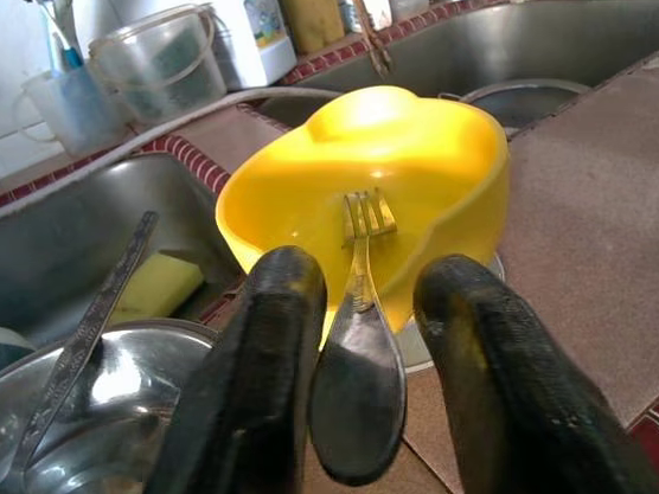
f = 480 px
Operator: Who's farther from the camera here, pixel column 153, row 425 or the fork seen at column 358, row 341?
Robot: Pixel column 153, row 425 is the farther one.
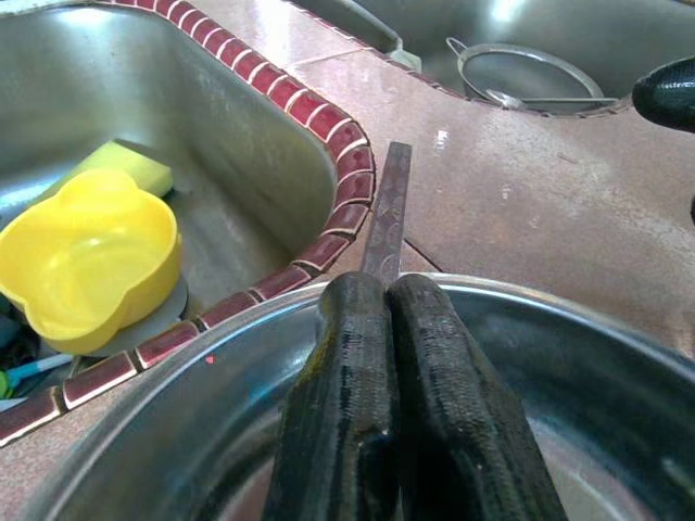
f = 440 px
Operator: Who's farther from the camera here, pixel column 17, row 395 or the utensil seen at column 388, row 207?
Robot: Pixel column 17, row 395 is the farther one.
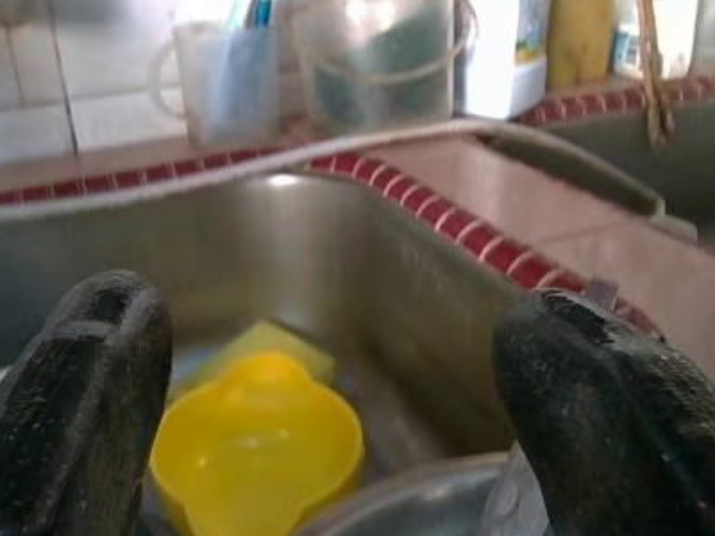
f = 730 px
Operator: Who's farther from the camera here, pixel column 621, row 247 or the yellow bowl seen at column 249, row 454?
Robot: The yellow bowl seen at column 249, row 454 is the farther one.
